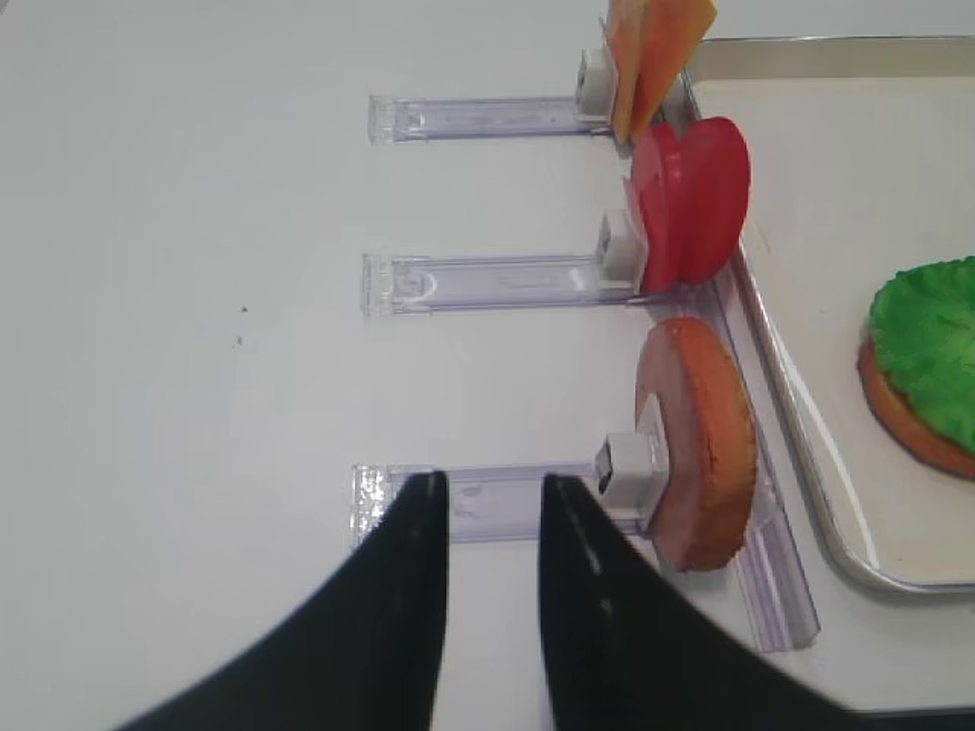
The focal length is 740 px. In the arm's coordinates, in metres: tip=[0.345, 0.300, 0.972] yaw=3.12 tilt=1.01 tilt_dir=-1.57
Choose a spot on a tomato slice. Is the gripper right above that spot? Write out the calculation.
Tomato slice: pixel (716, 178)
Going straight down, the gripper lands at: (504, 723)
Offset right in the image ≈ 0.101 m
Offset up in the image ≈ 0.212 m
Image right, in the arm's axes = (cos(yaw), sin(yaw)) = (cos(3.12), sin(3.12)) = (-1.000, 0.022)
Image up, in the arm's axes = (-sin(yaw), cos(yaw)) = (-0.022, -1.000)
Move = offset right * image right + offset up * image up = 0.101 * (-1.000, 0.022) + 0.212 * (-0.022, -1.000) = (-0.106, -0.210) m
Target = tip + move = (0.345, 0.300) + (-0.106, -0.210) = (0.239, 0.090) m
Distance to move = sqrt((-0.106)^2 + (-0.210)^2) = 0.235 m
Lined up (within 0.02 m)? 0.235 >= 0.02, so no
